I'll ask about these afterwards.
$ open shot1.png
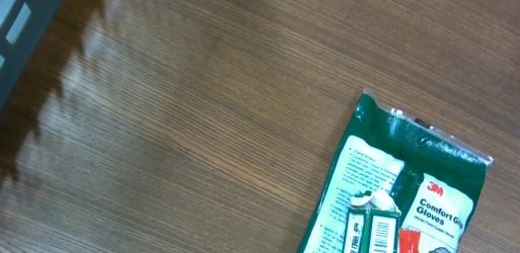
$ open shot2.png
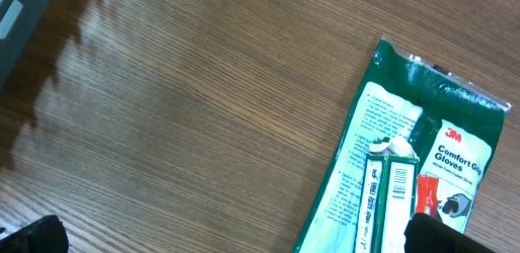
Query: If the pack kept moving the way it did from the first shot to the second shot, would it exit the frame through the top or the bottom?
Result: the top
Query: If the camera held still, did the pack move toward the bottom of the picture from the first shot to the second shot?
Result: no
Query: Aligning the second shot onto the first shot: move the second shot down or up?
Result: down
